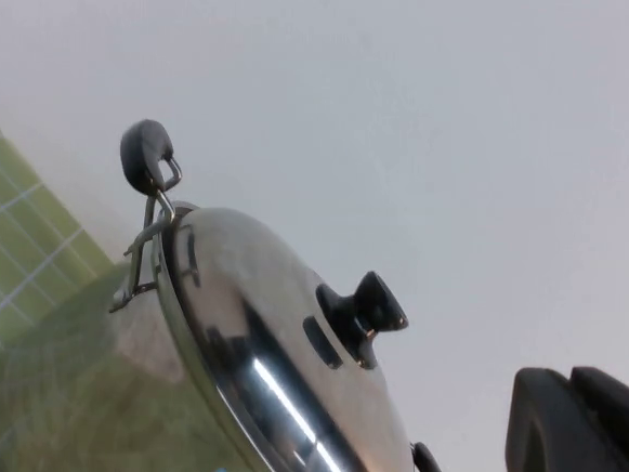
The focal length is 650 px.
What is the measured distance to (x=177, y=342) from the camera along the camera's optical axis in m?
0.28

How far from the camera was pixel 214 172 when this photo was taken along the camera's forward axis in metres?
0.56

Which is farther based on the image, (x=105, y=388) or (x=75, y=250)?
(x=75, y=250)

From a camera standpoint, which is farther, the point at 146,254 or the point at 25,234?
the point at 25,234

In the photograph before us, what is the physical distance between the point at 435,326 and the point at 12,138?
404 mm

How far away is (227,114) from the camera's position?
1.794 ft

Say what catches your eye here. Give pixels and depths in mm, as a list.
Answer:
- lid (279, 372): 293 mm

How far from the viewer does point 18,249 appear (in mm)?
470

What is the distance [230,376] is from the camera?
279 mm

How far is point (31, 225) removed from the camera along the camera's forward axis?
509mm

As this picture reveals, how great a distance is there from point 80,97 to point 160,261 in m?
0.30

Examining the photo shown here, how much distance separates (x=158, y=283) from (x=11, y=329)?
0.16m

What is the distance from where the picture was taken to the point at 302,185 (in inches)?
22.09

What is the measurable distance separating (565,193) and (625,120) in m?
0.07

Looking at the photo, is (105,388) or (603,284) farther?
(603,284)

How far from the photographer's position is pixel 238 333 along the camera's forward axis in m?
0.29

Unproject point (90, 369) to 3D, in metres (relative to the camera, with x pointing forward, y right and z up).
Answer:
(0.302, -0.104, -0.062)

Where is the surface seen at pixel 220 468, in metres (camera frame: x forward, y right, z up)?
(0.271, -0.039, -0.097)
